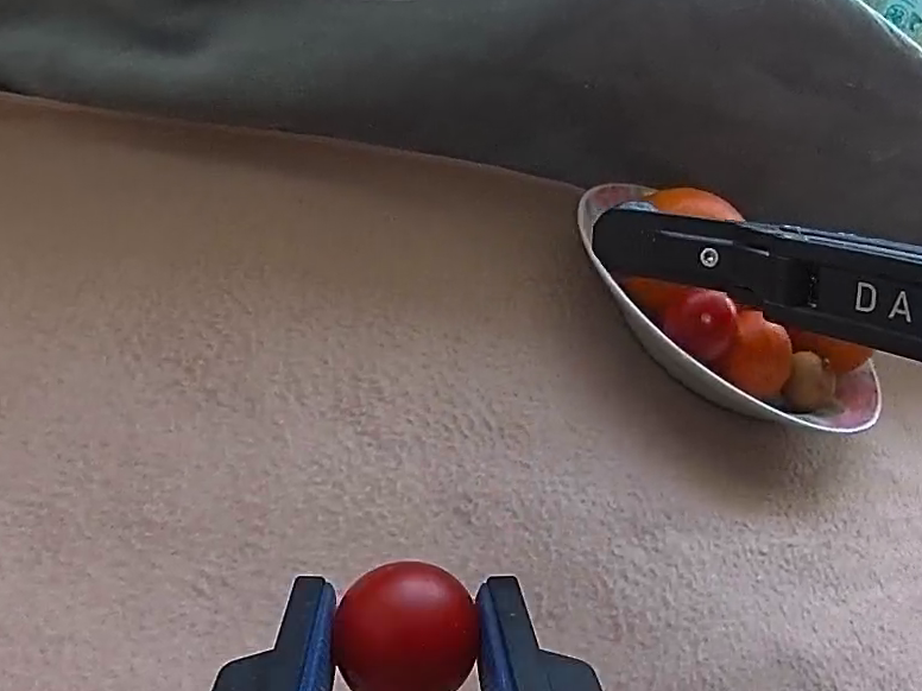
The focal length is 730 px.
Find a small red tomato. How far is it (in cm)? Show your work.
Location: (404, 641)
Endpoints: (351, 689), (459, 582)
Size in pixels = √((459 - 351)² + (689 - 582)²) = 152 px
True size ≈ 2.4 cm
Distance = focal length × true size / size in pixels = 730 × 2.4 / 152 = 11.5 cm
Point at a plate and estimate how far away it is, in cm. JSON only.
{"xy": [859, 395], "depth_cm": 30.7}
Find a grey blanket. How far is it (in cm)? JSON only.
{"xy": [629, 31], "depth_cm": 29.8}
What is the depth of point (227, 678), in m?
0.092
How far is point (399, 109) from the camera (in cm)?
31.3
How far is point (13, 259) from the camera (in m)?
0.223
